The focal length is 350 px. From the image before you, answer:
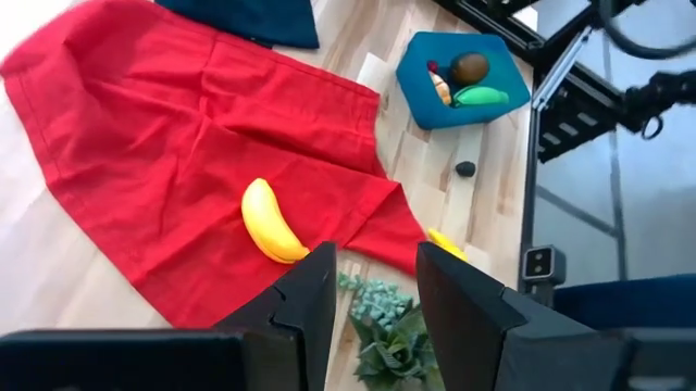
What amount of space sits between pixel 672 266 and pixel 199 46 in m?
2.895

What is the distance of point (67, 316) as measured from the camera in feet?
0.950

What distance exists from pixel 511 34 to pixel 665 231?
245.2 cm

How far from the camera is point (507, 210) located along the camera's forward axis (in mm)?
531

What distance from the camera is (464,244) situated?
0.477 m

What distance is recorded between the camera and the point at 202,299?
1.089 ft

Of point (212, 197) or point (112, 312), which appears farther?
point (212, 197)

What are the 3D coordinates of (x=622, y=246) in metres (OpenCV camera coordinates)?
(1.616, 0.282, 2.068)

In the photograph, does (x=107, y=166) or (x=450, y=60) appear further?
(x=450, y=60)

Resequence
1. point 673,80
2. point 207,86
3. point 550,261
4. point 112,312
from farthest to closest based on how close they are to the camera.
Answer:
1. point 673,80
2. point 550,261
3. point 207,86
4. point 112,312

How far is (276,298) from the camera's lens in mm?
69

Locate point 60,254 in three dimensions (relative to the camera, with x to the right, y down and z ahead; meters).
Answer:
(-0.251, 0.049, 0.302)

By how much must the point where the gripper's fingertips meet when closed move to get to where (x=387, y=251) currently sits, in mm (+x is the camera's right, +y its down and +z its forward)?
(35, 44, 311)

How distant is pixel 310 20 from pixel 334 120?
0.162m

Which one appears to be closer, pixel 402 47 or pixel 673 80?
pixel 402 47

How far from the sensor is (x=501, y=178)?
0.550m

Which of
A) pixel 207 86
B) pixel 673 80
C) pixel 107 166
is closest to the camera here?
pixel 107 166

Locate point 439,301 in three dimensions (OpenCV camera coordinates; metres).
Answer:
(0.022, 0.025, 0.086)

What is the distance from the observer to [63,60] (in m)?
0.323

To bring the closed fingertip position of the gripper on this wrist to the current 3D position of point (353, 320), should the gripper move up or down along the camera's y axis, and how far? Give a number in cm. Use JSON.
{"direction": "down", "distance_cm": 8.8}

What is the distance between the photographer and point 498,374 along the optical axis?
0.200 feet

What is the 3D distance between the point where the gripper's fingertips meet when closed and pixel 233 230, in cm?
28.5

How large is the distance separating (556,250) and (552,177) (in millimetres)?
1822

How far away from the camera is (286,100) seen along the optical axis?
0.441 m

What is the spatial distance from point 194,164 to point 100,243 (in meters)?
0.111

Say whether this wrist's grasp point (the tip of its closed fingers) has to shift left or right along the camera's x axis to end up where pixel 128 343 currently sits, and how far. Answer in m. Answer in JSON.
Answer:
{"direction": "left", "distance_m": 0.032}

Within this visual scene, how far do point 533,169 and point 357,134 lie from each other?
32.9cm
